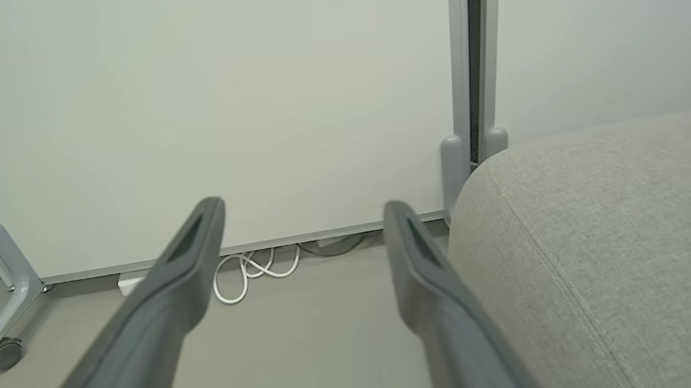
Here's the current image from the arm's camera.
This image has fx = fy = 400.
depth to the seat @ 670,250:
11.0 inches
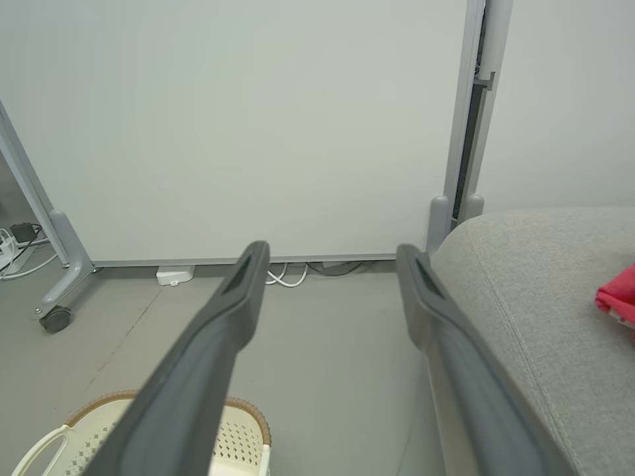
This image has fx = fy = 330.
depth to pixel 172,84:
25.5 inches
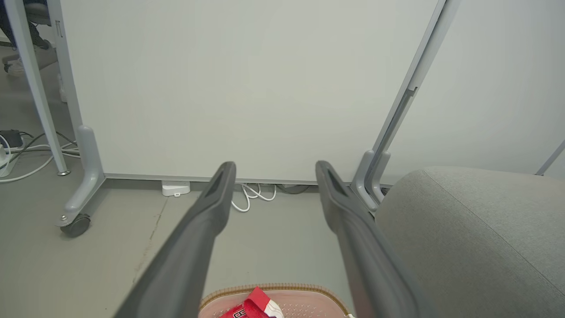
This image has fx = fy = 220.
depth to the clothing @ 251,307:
13.8 inches
